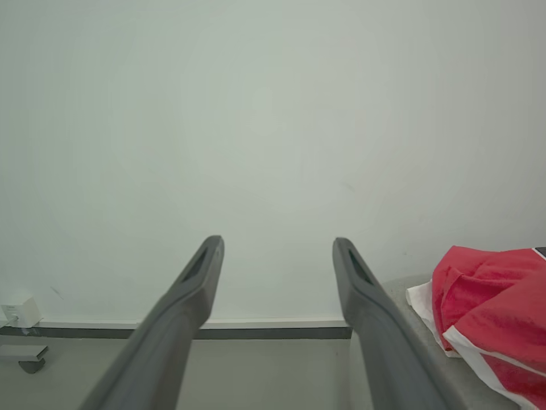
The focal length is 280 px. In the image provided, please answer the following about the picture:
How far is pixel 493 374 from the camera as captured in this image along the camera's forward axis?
0.210 meters

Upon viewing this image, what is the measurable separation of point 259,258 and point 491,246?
550 mm

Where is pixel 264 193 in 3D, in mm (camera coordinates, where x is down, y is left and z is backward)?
(-25, 20, -654)

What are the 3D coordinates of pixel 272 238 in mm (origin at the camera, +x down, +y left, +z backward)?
(84, 3, -686)

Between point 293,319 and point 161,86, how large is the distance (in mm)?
657

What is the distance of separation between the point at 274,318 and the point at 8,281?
85.2 centimetres

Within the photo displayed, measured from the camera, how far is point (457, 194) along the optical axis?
591mm

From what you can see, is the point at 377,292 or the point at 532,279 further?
the point at 532,279

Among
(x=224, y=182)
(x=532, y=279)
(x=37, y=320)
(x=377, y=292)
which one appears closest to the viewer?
(x=377, y=292)

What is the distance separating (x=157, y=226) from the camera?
0.720m

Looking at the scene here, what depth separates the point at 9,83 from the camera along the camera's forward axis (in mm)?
659

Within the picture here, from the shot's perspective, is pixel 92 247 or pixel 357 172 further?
pixel 92 247

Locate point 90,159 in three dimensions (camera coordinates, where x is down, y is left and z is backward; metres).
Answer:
(-0.111, 0.442, -0.688)

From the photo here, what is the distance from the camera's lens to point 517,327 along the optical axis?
19.6 centimetres

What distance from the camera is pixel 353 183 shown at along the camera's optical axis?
2.025 ft

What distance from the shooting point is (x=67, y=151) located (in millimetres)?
691

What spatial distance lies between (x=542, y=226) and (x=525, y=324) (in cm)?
57.2

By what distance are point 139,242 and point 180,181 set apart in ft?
0.707

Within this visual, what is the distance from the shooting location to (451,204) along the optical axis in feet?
1.966

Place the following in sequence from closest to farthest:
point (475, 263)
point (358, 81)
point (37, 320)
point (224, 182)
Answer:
1. point (475, 263)
2. point (358, 81)
3. point (224, 182)
4. point (37, 320)

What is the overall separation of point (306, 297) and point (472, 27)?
672 millimetres

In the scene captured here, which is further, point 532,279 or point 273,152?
point 273,152

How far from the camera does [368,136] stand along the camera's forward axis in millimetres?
584
